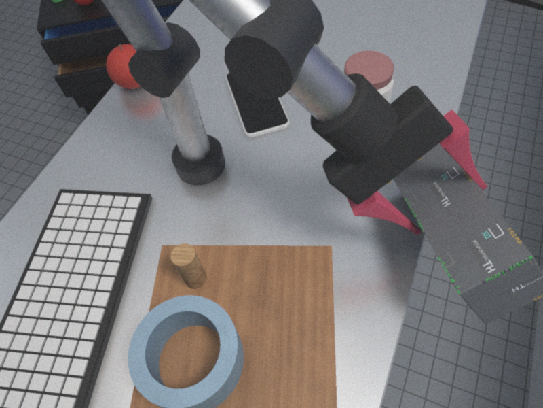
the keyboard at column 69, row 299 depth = 515 millimetres
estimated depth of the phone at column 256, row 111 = 667 millimetres
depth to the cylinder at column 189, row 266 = 479 millimetres
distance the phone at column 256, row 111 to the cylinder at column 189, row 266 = 287 millimetres
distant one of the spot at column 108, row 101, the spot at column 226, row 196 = the spot at column 108, row 101
